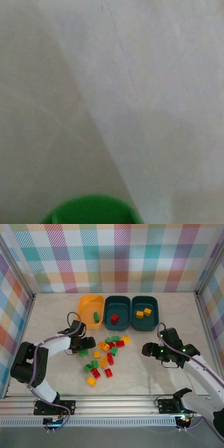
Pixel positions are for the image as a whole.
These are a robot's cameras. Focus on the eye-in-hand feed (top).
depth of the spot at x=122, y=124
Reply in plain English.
Close to 0.101 meters.
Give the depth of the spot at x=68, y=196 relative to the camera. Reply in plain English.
It's roughly 0.101 meters from the lens.
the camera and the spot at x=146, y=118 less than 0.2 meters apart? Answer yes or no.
Yes.
